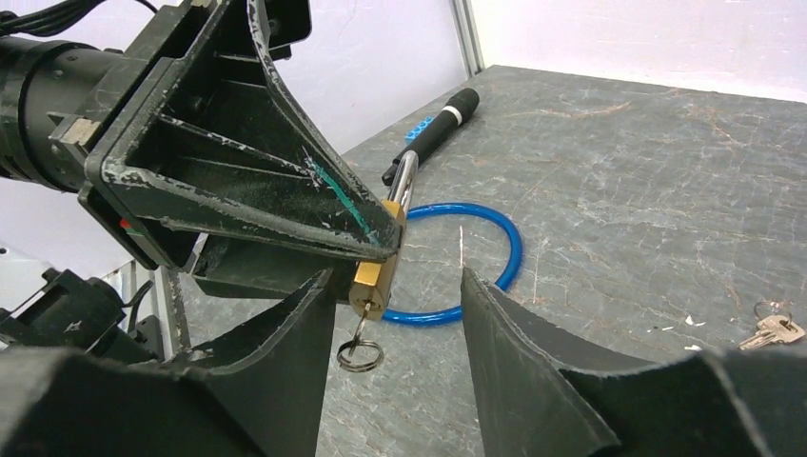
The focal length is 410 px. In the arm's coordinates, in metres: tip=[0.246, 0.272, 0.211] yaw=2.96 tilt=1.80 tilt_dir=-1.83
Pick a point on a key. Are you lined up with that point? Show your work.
Key: pixel (775, 333)
Going straight down, the gripper lands at: (398, 277)
Offset right in the image: about 0.208 m
Offset up in the image: about 0.073 m (measured parallel to the ground, though from here the point appears below the landing spot)
Image right, in the arm's axes = (cos(yaw), sin(yaw)) = (cos(2.96), sin(2.96)) = (-0.984, 0.181)
Image up, in the arm's axes = (-sin(yaw), cos(yaw)) = (-0.181, -0.984)
Move = offset right * image right + offset up * image up = 0.208 * (-0.984, 0.181) + 0.073 * (-0.181, -0.984) = (-0.218, -0.034) m
Target = tip + move = (0.246, 0.272) + (-0.218, -0.034) = (0.028, 0.238) m
Length of the move = sqrt((-0.218)^2 + (-0.034)^2) = 0.221 m
Lined up (within 0.02 m)? 0.221 >= 0.02, so no
